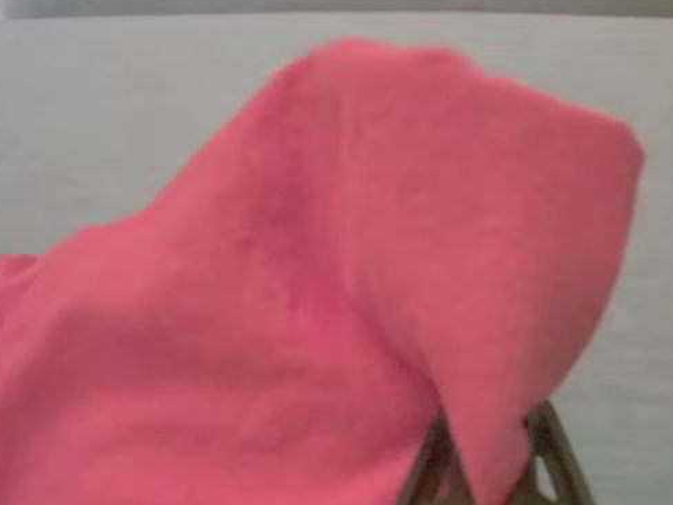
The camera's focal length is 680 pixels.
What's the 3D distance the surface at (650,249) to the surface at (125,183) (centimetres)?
20.9 cm
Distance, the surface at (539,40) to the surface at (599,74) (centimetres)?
4.6 cm
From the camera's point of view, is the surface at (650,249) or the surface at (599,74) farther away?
the surface at (599,74)
